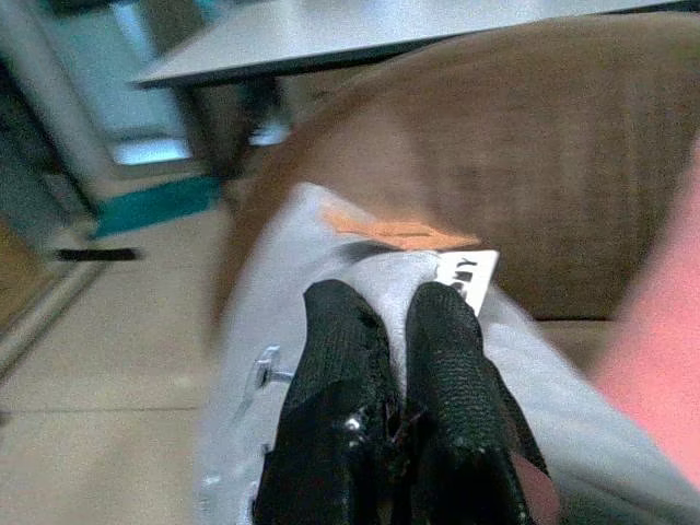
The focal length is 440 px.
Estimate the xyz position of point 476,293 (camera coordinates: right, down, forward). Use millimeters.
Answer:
(29, 8, 102)

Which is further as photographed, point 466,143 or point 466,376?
point 466,143

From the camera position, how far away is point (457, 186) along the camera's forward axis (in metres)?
0.542

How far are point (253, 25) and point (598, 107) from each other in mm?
696

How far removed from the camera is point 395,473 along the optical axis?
62 mm

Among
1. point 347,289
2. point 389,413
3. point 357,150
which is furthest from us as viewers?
point 357,150

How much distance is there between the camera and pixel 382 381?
0.064 m

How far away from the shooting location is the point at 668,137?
1.665 ft

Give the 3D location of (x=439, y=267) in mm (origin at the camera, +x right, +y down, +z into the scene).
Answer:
(20, 2, 103)

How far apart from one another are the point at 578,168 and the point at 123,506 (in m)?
0.992

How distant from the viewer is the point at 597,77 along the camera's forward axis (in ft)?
1.698

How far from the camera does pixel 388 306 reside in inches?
3.28

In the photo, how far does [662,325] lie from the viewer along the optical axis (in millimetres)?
340

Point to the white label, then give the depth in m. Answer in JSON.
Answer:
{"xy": [470, 275], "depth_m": 0.106}

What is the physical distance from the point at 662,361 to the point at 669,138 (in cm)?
30.7

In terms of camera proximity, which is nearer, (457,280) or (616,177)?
(457,280)

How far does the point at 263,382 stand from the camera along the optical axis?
0.415 ft

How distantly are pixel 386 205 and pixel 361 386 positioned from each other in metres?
0.468
